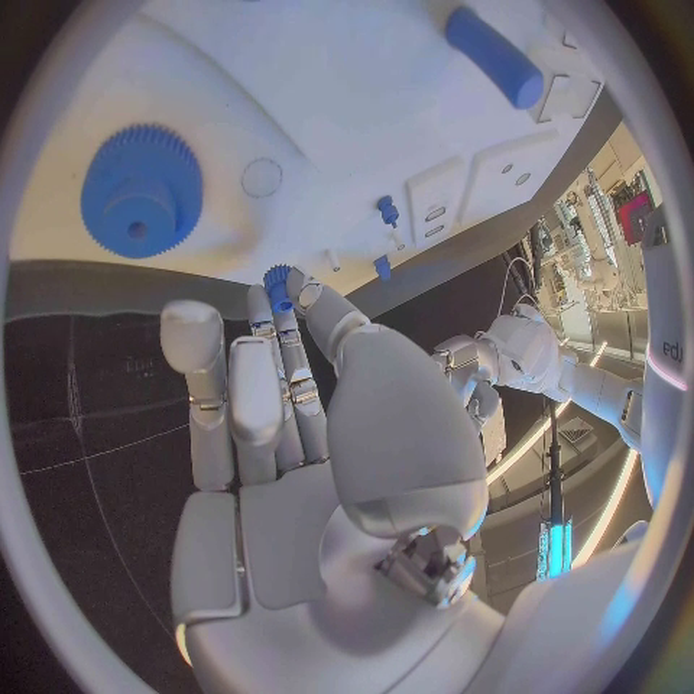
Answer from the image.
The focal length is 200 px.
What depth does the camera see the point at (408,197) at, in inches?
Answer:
6
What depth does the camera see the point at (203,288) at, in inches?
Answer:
6
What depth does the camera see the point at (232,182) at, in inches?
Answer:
3
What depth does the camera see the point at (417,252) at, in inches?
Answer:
11
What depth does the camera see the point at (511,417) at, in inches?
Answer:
39
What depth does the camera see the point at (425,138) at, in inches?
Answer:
4
